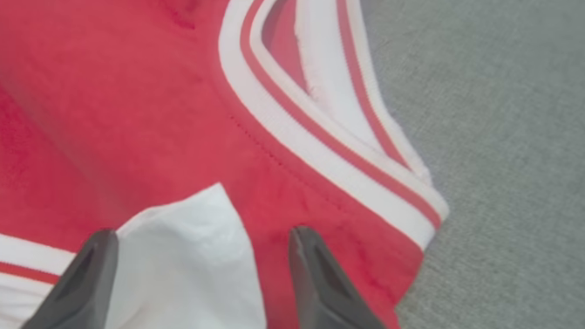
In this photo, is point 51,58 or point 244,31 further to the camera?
point 244,31

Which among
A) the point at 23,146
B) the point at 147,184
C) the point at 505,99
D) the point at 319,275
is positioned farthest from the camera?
the point at 505,99

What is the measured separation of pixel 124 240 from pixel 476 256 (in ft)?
0.329

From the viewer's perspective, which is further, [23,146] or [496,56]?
[496,56]

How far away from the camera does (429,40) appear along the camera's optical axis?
0.182m

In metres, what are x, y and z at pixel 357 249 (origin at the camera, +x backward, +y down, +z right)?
(-0.125, 0.023, 0.017)

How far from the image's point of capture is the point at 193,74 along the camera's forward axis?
13.4cm

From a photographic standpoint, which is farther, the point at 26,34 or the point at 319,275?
the point at 26,34

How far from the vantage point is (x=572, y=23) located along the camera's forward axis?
0.193 metres

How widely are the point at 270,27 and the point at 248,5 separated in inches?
0.48

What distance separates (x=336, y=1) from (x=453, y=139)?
0.066 metres

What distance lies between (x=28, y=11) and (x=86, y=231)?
7.0cm

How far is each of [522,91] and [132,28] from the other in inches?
5.35

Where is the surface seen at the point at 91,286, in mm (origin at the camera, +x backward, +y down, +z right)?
(-76, 23, -38)

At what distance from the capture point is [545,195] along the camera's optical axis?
0.150m

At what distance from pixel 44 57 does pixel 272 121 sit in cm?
7.0

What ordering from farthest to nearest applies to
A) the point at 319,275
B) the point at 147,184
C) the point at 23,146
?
the point at 23,146 → the point at 147,184 → the point at 319,275

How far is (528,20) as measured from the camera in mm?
192

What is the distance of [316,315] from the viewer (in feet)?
0.271

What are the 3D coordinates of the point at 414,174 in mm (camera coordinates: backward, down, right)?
(-144, 3, 36)

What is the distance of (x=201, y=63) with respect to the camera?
14.0cm

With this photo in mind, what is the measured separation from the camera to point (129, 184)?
0.115m

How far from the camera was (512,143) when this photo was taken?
0.159m
